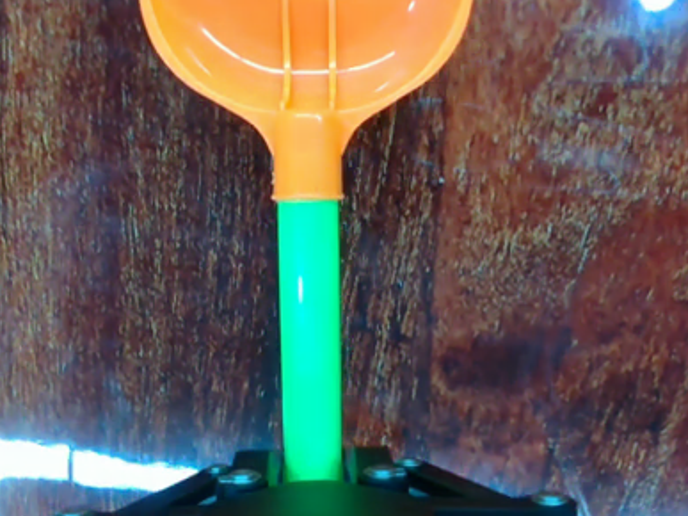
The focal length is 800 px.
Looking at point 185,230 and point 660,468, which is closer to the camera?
point 185,230

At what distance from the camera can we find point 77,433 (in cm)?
34.9

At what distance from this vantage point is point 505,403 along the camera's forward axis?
339 millimetres

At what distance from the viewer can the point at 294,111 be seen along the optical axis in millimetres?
171

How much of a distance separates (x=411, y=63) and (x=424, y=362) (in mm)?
181

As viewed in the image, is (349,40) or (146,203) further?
(146,203)

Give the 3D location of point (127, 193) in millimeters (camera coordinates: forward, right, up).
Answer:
(303, -82, 25)

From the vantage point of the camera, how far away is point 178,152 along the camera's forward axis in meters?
0.30

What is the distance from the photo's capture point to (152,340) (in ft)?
1.08

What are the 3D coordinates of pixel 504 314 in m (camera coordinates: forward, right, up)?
(0.322, 0.064, -0.022)

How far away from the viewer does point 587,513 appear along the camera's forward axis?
14.24 inches

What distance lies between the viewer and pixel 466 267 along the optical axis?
12.38 inches

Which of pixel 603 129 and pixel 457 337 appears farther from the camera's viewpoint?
pixel 457 337

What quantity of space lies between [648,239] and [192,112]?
176mm

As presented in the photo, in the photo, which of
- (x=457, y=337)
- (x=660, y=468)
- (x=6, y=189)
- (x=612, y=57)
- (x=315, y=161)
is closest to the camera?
(x=315, y=161)

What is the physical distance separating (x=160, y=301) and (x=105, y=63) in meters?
0.10

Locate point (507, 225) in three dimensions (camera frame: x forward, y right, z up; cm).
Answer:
(30.6, 6.2, 1.2)

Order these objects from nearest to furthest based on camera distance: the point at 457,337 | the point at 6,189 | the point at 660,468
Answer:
the point at 6,189, the point at 457,337, the point at 660,468

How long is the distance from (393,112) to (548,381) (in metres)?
0.13

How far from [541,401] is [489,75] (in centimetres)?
13.8

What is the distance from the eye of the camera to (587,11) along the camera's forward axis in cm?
27.6

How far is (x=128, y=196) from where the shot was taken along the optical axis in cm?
30.4
